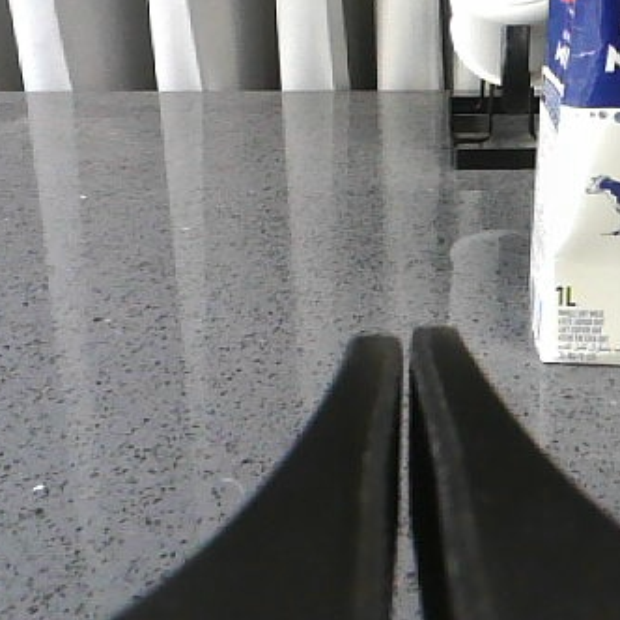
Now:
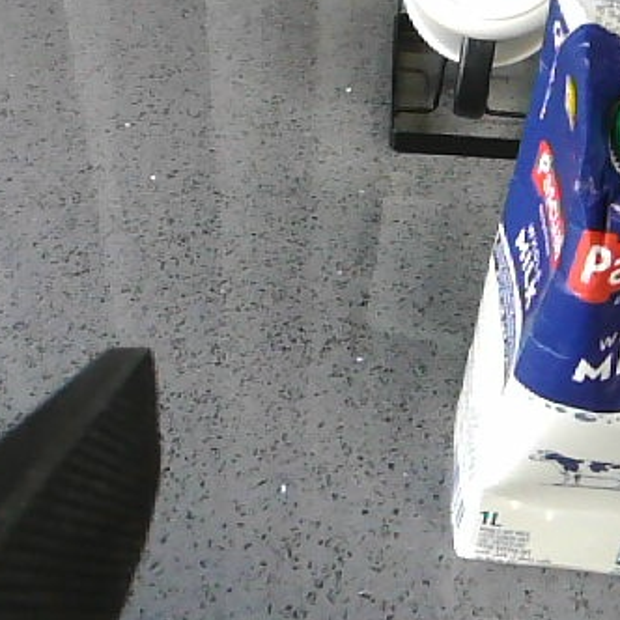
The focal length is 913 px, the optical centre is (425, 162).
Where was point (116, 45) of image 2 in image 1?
[214, 133]
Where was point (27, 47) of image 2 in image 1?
[141, 138]
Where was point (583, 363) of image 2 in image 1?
[611, 49]
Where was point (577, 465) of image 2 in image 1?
out of view
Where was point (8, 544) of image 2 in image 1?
on the gripper
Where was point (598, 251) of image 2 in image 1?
out of view
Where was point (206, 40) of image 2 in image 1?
[288, 126]
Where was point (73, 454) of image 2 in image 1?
on the gripper
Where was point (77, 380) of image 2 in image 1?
on the gripper
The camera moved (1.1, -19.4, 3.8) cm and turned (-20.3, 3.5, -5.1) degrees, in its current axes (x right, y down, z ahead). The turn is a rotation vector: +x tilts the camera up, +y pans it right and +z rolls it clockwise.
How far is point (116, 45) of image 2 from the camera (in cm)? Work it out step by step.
Match in image 1: (214, 133)
Lens distortion: small
Corrected for the turn = (214, 133) rotated by (20.3, -3.5, 5.1) degrees = (153, -237)
Disparity in y = -237 − 45 = -282 px
Pixels from centre = -237 − 162 = -399 px
Depth = (focal length × move down − pixels from centre × move ahead) ÷ disparity = (913 × (-19.4) − (-399) × 3.8) ÷ (-282) = (-17712.2 − (-1516.2)) ÷ (-282) = -16196 ÷ (-282) = 57.4 cm
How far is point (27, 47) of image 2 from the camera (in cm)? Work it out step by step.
Match in image 1: (141, 138)
Lens distortion: small
Corrected for the turn = (141, 138) rotated by (20.3, -3.5, 5.1) degrees = (71, -239)
Disparity in y = -239 − 47 = -286 px
Pixels from centre = -239 − 162 = -401 px
Depth = (focal length × move down − pixels from centre × move ahead) ÷ disparity = (913 × (-19.4) − (-401) × 3.8) ÷ (-286) = (-17712.2 − (-1523.8)) ÷ (-286) = -16188.4 ÷ (-286) = 56.6 cm
